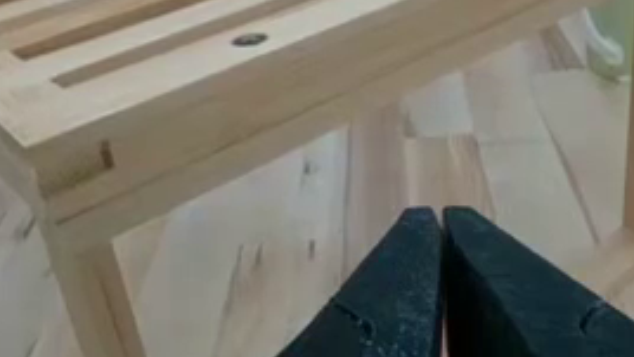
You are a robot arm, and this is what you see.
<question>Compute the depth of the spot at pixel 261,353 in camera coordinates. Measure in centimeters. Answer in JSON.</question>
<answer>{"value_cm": 33.4}</answer>
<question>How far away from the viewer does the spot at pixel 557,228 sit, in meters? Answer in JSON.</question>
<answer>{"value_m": 0.383}</answer>
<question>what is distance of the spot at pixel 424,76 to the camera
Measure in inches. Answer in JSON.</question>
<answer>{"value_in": 8.1}</answer>
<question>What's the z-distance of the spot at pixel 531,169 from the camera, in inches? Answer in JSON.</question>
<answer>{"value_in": 16.9}</answer>
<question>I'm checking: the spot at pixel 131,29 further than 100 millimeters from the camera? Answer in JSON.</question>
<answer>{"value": true}</answer>
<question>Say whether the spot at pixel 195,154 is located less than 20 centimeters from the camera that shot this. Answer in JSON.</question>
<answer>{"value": true}</answer>
